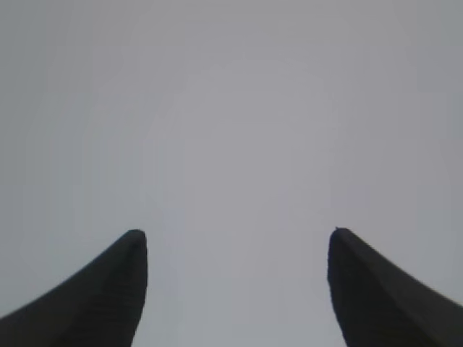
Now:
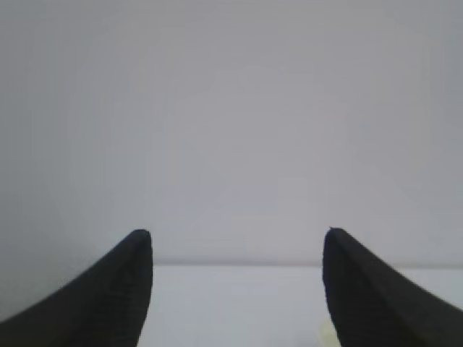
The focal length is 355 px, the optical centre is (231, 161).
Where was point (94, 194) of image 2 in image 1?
out of view
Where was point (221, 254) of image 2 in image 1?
out of view
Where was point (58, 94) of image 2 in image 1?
out of view
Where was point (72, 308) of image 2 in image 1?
on the gripper
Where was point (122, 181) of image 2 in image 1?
out of view
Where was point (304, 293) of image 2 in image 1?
out of view
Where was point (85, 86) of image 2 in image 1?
out of view
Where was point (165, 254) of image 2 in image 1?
out of view
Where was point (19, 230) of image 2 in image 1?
out of view
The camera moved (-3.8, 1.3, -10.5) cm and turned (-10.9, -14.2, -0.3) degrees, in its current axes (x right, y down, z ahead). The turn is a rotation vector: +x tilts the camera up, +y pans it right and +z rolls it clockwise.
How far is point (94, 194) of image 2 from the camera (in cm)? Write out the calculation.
Match in image 1: out of view, so can't triangulate
Depth ≈ 76.3 cm
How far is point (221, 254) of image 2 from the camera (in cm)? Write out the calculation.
Match in image 1: out of view, so can't triangulate
Depth ≈ 81.7 cm
